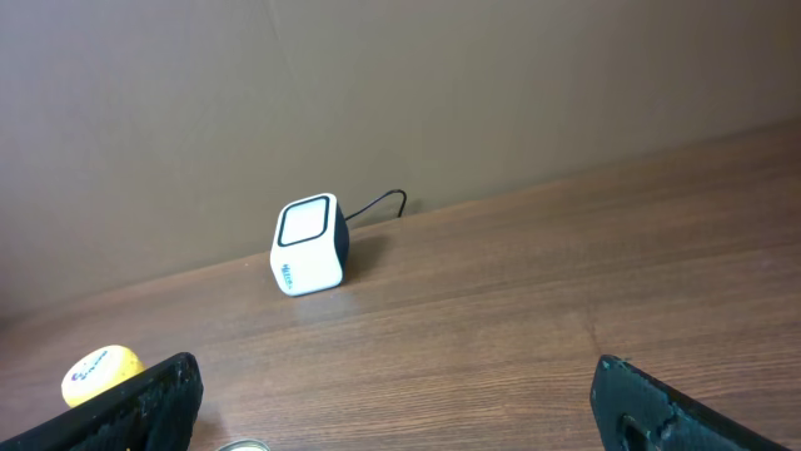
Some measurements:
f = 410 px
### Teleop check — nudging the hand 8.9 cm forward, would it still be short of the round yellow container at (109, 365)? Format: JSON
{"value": true}

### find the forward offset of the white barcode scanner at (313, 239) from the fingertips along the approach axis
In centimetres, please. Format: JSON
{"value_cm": 38.4}

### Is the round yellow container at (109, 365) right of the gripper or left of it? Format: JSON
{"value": "left"}

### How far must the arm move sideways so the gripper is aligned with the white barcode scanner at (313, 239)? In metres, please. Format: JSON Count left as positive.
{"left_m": 0.107}

